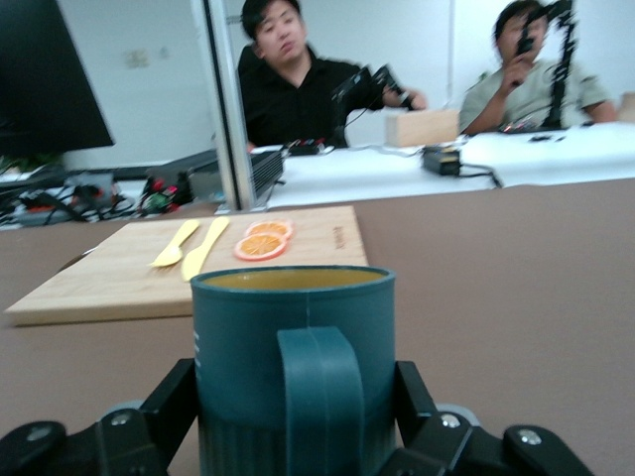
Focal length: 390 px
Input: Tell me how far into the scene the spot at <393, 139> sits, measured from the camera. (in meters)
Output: 1.205 m.
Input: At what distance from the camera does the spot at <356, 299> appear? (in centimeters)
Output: 11.6 cm.
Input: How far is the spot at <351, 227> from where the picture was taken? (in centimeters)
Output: 46.8 cm.
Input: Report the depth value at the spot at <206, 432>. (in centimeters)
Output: 12.3 cm.
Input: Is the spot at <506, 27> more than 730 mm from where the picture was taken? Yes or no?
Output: Yes.
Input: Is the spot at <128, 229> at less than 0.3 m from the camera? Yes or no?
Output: No.
